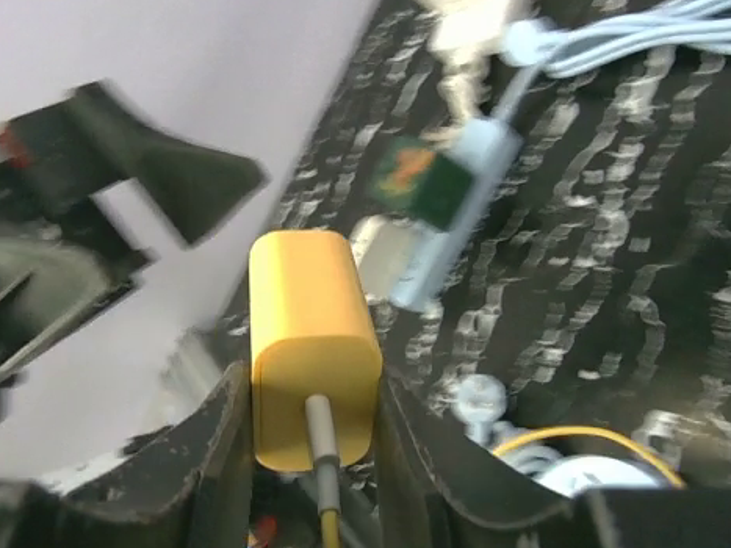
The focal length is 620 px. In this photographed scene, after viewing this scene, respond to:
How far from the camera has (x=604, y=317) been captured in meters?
0.431

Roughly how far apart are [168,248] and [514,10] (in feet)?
1.628

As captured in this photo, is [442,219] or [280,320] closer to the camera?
[280,320]

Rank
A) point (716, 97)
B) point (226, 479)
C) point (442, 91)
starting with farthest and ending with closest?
point (442, 91)
point (716, 97)
point (226, 479)

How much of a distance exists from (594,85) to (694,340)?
219mm

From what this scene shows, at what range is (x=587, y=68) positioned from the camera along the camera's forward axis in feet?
1.570

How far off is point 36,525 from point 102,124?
1.001 feet

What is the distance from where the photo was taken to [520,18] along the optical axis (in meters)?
0.562

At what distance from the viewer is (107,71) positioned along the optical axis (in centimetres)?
67.1

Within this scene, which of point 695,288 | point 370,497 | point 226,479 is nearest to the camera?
point 226,479

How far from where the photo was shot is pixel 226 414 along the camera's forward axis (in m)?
0.105

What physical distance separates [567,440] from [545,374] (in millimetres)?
49

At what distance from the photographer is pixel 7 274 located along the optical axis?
22.1cm

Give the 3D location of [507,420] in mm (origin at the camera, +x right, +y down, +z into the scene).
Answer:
(105, 109, 459)

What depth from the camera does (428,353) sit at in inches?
21.04

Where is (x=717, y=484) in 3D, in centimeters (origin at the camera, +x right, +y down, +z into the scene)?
(19.9, 11.9, 35.3)

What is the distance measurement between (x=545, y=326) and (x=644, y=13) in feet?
0.819

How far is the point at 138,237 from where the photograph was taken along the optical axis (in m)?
0.763

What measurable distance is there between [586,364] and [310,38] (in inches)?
21.56

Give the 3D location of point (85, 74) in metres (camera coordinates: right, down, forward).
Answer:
(-0.309, -0.220, 0.660)

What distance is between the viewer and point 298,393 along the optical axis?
5.04 inches

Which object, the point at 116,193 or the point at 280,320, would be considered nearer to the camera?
the point at 280,320
